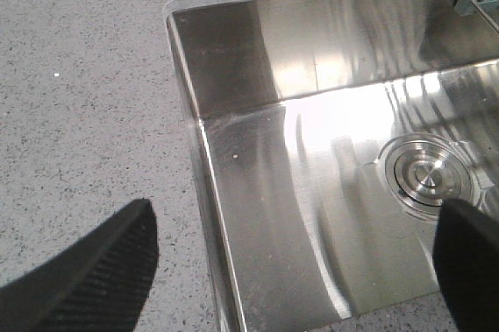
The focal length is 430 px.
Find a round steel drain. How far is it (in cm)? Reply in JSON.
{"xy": [425, 171], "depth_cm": 56.7}
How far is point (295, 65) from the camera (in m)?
0.574
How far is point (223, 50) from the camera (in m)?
0.519
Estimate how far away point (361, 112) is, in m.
0.619
